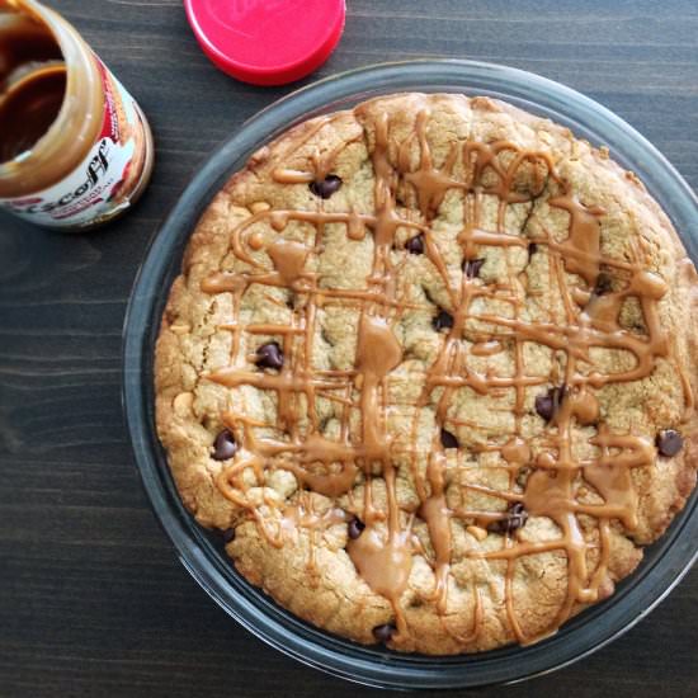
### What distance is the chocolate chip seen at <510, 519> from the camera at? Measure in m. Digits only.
0.500

